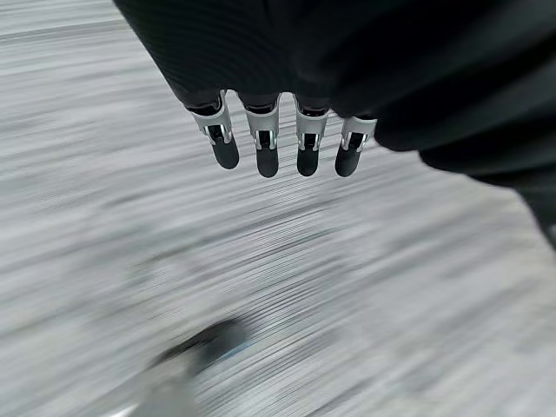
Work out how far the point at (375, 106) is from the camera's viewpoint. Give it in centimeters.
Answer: 7.0 centimeters
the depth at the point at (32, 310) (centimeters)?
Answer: 45.6 centimeters
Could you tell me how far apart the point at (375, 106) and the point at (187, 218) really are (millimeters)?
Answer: 535 millimeters
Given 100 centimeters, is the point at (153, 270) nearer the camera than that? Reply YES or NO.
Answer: YES
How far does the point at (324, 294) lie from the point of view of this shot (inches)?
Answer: 23.1 inches
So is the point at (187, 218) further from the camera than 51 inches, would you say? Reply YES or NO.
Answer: NO
